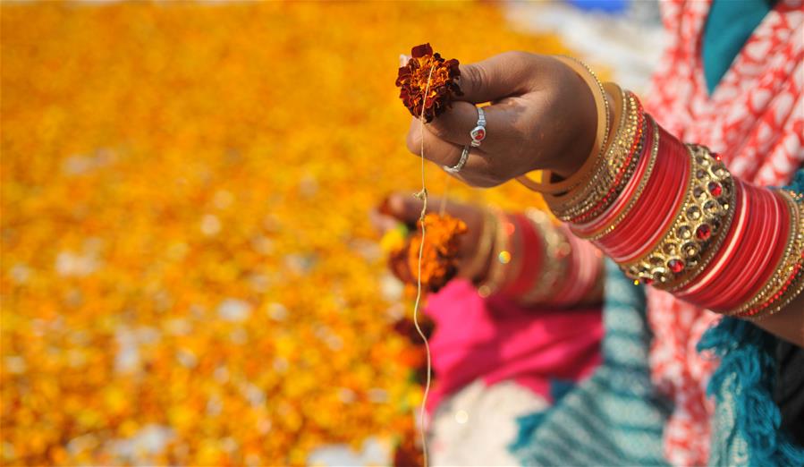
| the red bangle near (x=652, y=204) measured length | 6 centimetres. |
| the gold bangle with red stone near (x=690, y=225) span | 7 centimetres. |
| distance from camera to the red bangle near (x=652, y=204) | 46 centimetres. |
